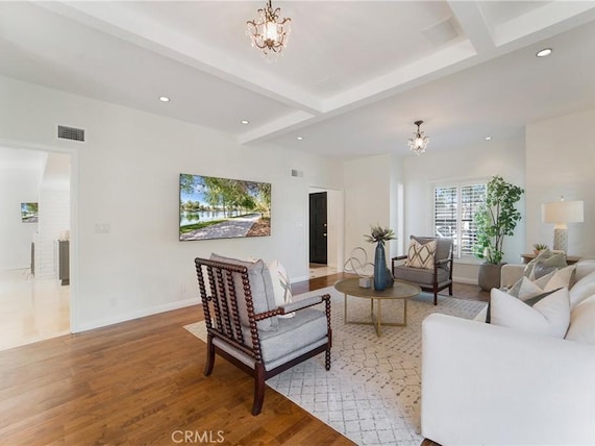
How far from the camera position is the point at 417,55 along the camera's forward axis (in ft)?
8.41

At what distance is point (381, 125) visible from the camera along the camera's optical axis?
14.5 feet

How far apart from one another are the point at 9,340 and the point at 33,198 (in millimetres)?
7151

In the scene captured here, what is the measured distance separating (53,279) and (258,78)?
256 inches

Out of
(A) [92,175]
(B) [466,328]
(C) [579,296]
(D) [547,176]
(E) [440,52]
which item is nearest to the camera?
(B) [466,328]

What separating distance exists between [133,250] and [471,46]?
433cm

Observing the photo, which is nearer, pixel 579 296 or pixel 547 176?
pixel 579 296

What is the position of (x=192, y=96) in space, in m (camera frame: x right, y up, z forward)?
(-1.25, 1.51, 3.40)

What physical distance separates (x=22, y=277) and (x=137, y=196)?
512 centimetres

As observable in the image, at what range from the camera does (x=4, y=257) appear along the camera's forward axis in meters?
7.86

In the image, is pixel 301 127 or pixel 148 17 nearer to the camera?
pixel 148 17

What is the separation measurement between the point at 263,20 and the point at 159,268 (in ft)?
11.2

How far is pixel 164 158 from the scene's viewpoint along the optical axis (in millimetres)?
4119

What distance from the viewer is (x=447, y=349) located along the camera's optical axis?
59.1 inches

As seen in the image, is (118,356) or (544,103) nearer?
(118,356)

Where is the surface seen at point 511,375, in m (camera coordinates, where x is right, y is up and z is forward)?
(1.01, -0.72, 1.33)

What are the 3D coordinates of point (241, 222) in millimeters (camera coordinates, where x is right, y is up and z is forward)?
(-973, 9, 4931)

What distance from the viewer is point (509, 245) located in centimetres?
520

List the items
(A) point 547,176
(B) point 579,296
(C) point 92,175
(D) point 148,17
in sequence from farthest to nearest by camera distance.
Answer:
(A) point 547,176, (C) point 92,175, (D) point 148,17, (B) point 579,296

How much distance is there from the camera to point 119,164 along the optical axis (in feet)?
12.2

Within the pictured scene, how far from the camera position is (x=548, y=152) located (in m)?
4.14

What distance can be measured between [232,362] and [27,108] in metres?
3.42

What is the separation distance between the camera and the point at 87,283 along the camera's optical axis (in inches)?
136
